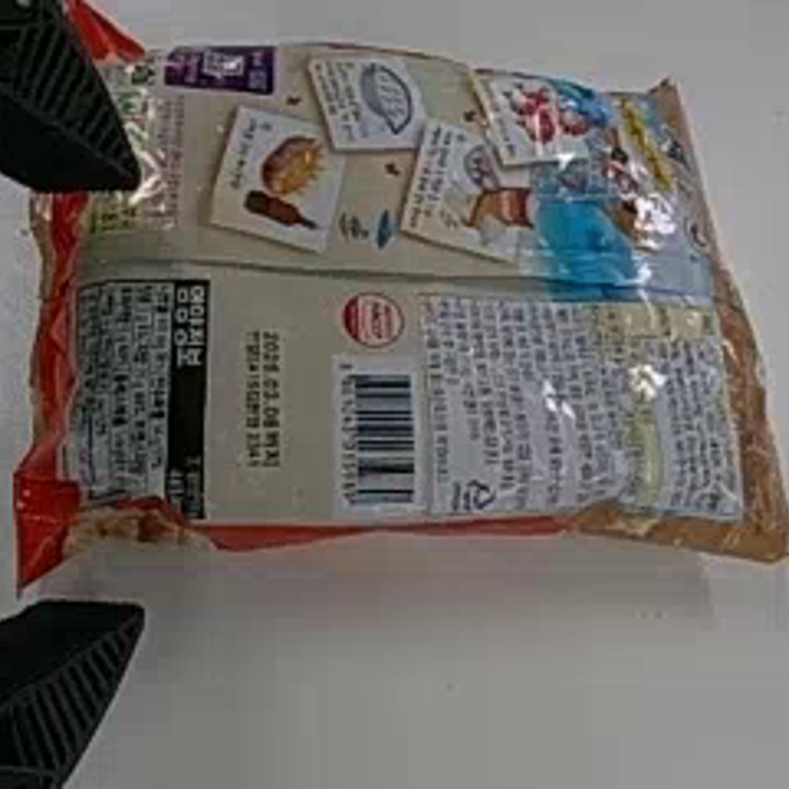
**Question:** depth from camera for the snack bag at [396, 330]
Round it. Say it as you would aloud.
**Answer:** seven inches

